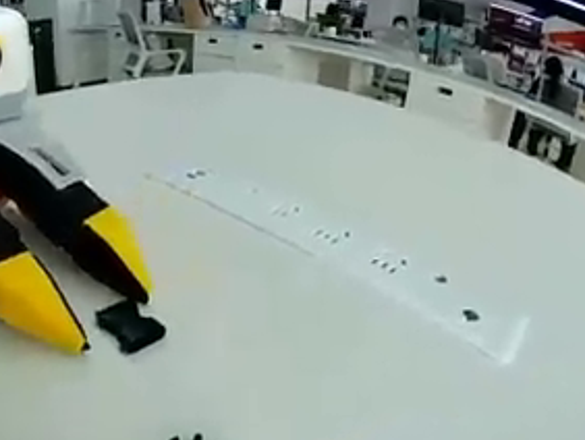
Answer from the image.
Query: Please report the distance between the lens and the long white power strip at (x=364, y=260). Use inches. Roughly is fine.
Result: Around 10 inches.
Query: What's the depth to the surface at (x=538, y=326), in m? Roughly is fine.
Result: Around 0.23 metres.
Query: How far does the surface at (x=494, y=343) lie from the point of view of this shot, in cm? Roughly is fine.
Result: Around 21 centimetres.
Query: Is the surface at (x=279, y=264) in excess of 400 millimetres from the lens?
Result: No.
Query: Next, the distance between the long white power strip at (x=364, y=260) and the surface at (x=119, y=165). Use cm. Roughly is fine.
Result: Around 22 centimetres.
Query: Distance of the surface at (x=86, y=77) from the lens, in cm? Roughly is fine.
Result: Around 401 centimetres.
